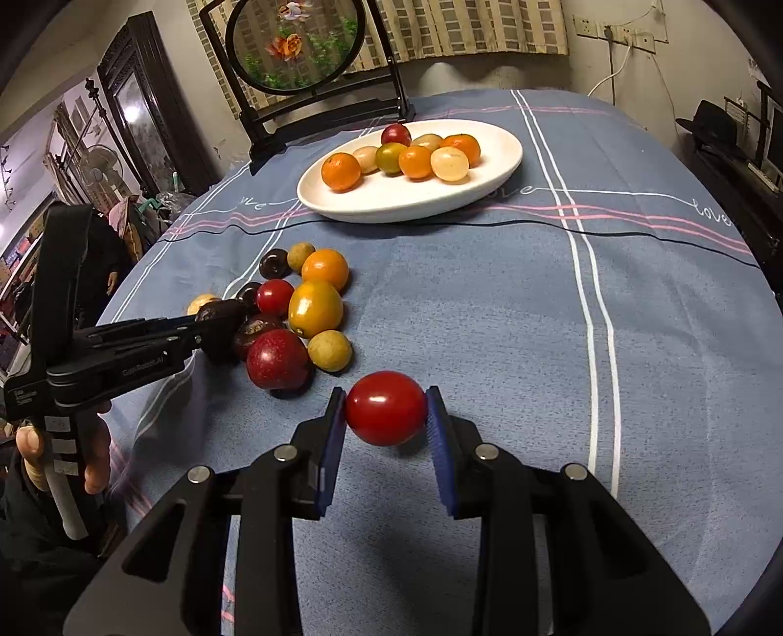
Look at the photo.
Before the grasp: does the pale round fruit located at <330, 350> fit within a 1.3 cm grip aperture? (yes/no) no
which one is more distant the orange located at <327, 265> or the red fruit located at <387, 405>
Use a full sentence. Comparing the orange located at <327, 265> with the red fruit located at <387, 405>, the object at greater depth is the orange.
